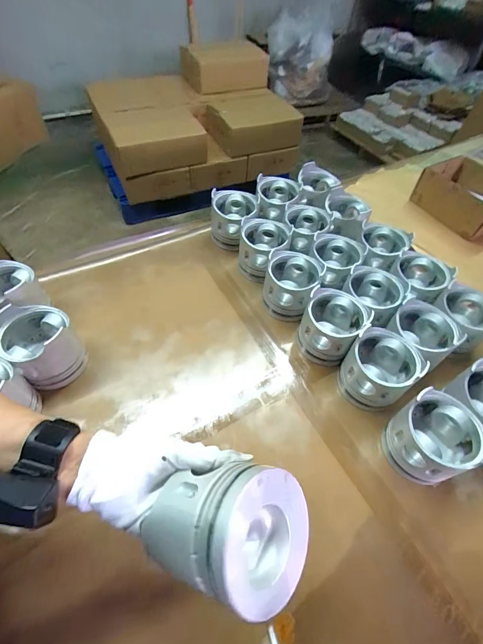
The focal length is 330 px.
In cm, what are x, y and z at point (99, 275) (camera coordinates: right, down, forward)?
(-31.2, -10.2, 71.8)

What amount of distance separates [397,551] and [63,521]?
0.440m

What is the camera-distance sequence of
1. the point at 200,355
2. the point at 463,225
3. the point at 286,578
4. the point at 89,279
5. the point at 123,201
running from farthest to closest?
the point at 123,201 > the point at 463,225 > the point at 89,279 > the point at 200,355 > the point at 286,578

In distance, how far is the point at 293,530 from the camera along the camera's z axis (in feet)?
0.897

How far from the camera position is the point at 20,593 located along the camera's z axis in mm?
388

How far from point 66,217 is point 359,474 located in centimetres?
243.4

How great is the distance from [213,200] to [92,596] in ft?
2.292

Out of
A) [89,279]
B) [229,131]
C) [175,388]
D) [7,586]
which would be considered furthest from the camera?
[229,131]

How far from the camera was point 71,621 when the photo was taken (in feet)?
1.235

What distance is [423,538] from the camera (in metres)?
0.442

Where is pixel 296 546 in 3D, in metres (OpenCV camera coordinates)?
(0.046, 0.186, 0.270)

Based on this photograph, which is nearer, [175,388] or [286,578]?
[286,578]

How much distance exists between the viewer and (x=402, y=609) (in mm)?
387

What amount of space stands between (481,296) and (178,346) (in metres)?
0.563

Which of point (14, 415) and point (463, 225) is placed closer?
point (14, 415)

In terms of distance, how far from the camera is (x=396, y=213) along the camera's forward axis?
88.9 centimetres

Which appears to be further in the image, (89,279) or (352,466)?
(89,279)

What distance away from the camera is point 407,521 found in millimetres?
454

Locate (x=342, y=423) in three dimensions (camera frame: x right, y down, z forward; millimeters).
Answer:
(163, 165, 528)

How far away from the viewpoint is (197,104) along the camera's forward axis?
2.161 m

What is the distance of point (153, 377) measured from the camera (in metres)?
0.573

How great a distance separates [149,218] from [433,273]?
1883 millimetres

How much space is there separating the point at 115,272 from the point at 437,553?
2.454ft
